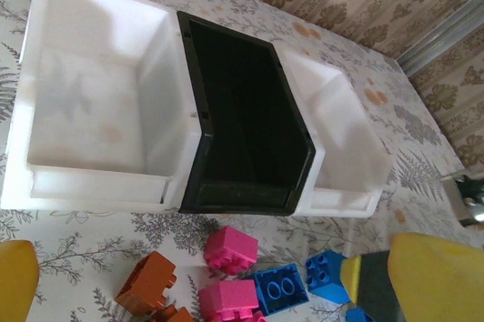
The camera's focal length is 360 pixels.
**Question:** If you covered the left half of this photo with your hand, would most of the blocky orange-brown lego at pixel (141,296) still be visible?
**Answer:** no

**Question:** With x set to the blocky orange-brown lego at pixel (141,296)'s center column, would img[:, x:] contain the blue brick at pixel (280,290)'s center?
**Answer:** yes

